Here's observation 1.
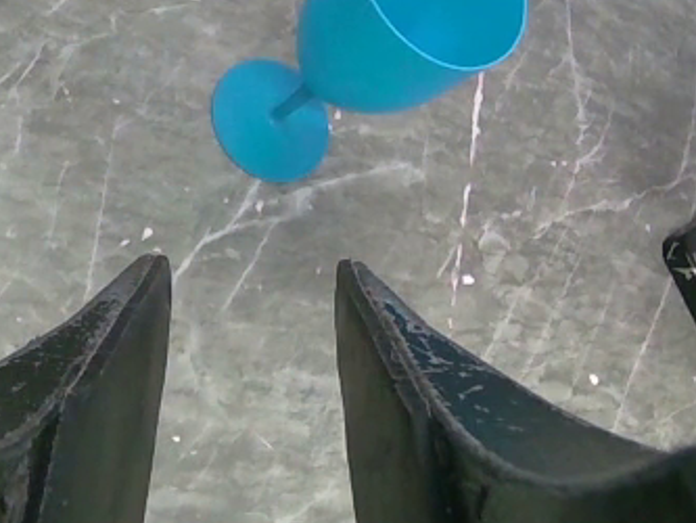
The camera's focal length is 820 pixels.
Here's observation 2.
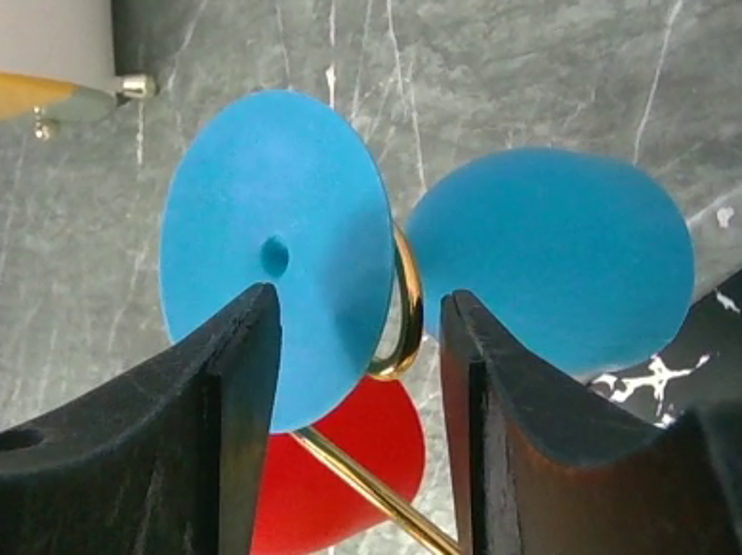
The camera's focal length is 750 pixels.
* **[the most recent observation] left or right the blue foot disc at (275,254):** left
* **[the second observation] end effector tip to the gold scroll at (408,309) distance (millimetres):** 10
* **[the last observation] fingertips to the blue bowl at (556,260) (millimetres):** 80
